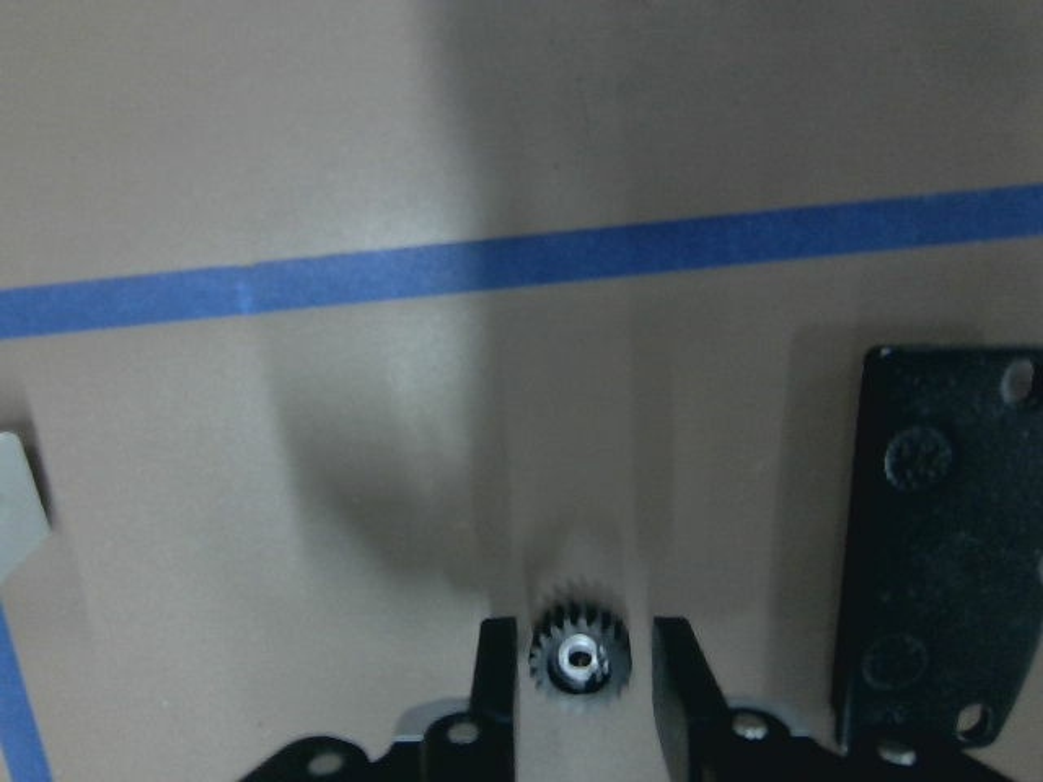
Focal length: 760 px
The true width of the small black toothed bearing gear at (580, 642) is 2.2 centimeters.
